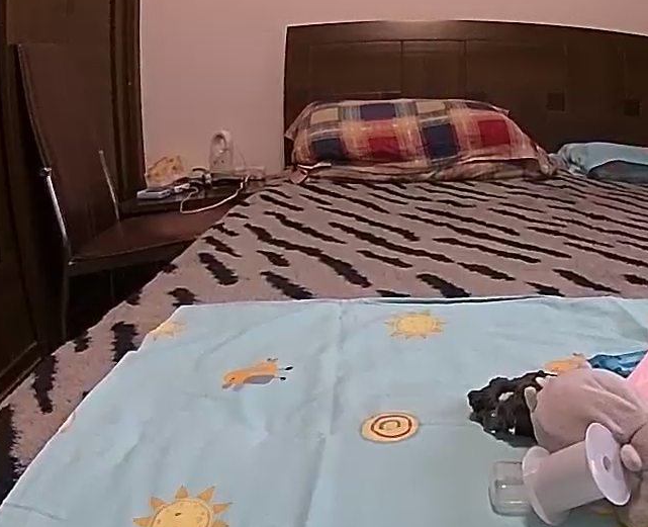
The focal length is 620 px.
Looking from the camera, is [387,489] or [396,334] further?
[396,334]

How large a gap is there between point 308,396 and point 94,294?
1.25 m

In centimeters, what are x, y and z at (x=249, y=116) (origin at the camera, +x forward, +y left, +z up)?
(213.4, 27.3, 51.4)

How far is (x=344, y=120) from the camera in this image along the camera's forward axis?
1685 mm

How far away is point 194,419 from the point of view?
0.48m

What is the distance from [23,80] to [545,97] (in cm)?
155.4

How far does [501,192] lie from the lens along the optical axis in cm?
144.7

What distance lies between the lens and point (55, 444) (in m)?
0.44

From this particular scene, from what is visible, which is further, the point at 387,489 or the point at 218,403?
the point at 218,403

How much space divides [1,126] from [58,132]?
172 millimetres

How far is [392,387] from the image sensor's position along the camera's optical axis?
0.51 meters

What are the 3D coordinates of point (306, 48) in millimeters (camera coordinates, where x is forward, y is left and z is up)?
(2010, 86, 722)

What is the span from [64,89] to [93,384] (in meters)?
1.34

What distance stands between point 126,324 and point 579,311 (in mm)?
521

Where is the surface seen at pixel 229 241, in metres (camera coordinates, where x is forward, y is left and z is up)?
(1.129, 0.171, 0.044)

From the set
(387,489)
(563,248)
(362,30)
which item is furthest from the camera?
(362,30)

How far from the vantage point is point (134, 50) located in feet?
6.90

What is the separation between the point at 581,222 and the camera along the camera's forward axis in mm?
1103

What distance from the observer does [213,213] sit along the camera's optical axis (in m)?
1.66

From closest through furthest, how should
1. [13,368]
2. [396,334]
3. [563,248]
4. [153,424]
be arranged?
[153,424]
[396,334]
[563,248]
[13,368]

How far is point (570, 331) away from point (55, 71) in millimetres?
1542

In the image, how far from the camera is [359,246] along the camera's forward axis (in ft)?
3.40

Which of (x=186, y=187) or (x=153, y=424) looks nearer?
(x=153, y=424)
